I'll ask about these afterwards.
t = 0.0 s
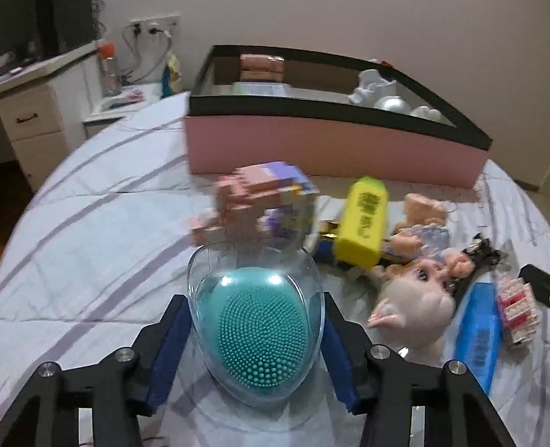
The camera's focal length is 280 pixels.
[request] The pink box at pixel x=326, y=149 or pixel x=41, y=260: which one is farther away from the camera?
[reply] The pink box at pixel x=326, y=149
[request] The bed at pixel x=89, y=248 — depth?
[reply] Roughly 131mm
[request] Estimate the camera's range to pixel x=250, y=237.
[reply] Roughly 120mm
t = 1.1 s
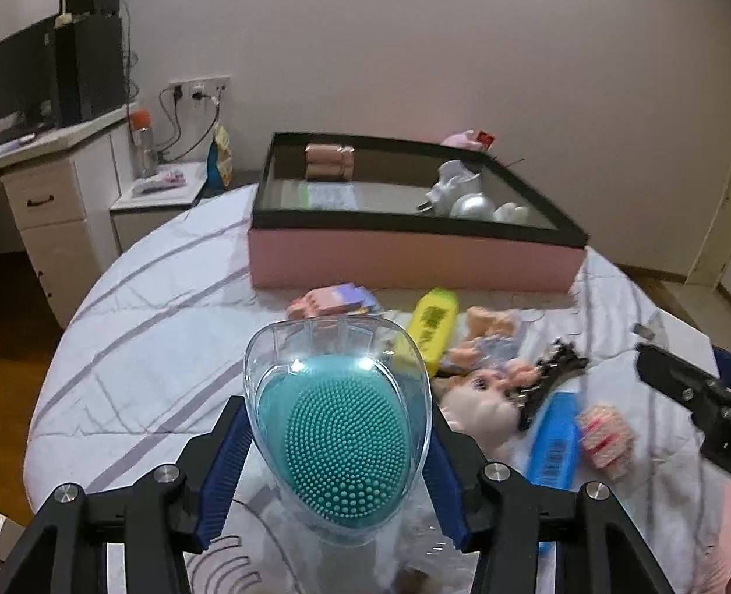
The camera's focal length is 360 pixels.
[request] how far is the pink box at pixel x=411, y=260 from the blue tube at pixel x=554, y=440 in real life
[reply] Roughly 150mm
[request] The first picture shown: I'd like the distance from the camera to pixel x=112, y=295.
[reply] Roughly 114mm
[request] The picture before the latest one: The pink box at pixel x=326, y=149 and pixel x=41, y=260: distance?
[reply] Roughly 203mm
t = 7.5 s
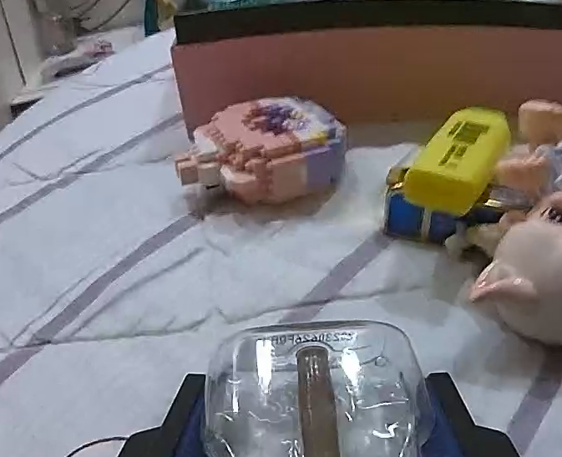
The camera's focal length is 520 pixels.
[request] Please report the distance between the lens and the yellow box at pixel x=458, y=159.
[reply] Roughly 143mm
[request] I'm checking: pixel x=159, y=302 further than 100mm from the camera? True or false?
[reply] True
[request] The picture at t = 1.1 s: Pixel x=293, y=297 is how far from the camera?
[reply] Roughly 239mm
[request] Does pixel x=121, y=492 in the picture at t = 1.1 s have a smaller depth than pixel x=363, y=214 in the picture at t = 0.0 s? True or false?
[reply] True
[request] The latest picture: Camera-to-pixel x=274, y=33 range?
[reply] Roughly 204mm
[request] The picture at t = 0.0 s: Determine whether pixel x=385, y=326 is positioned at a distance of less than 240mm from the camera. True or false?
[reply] True
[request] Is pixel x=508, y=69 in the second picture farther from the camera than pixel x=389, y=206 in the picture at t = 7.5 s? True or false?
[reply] True
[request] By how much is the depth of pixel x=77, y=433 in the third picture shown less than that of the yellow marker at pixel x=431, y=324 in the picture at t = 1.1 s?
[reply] 78mm
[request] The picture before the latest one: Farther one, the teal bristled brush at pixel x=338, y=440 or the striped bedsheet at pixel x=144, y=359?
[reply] The striped bedsheet
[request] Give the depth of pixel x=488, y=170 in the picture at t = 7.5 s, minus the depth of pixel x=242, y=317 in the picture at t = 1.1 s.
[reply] -74mm
